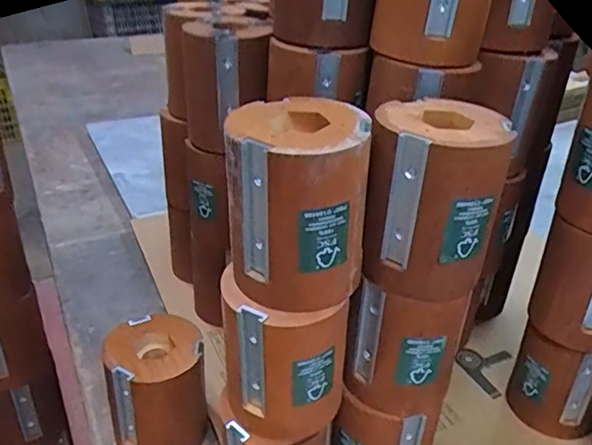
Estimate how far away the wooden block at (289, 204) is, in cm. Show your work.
Edges: (298, 96), (298, 311)
Real size ≈ 12.5 cm
Apparent size = 311 - 96 = 215 px
Focal length ≈ 560 px
Depth = focal length · real size / apparent size = 560 · 12.5 / 215 = 32.6 cm
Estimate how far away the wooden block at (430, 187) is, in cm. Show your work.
Edges: (439, 99), (439, 301)
Real size ≈ 12.3 cm
Apparent size = 301 - 99 = 202 px
Depth = focal length · real size / apparent size = 560 · 12.3 / 202 = 34.1 cm
